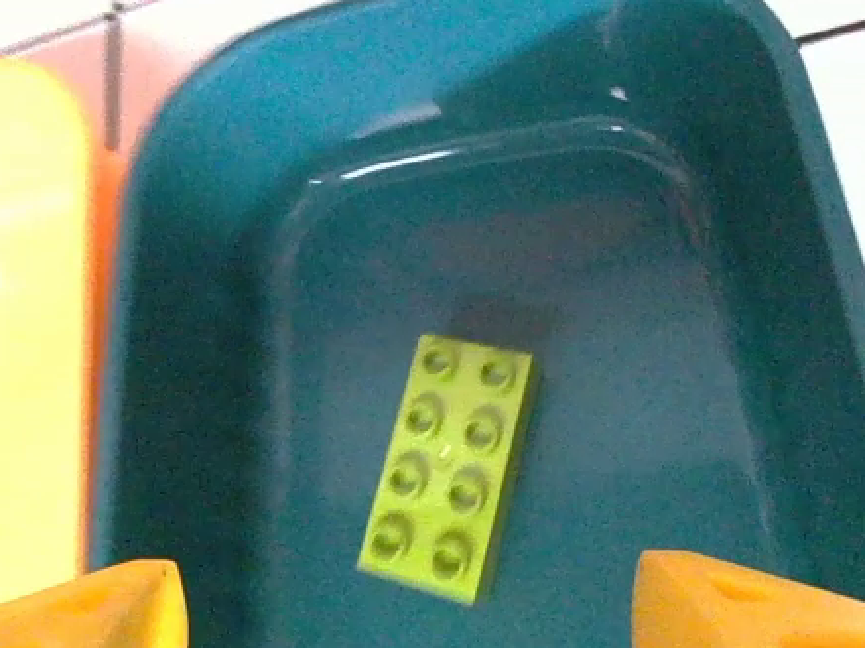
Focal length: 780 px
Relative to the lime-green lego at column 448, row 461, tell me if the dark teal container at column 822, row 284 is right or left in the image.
right
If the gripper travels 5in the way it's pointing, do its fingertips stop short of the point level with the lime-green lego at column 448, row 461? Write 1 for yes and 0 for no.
0
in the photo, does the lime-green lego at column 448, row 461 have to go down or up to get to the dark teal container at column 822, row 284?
up
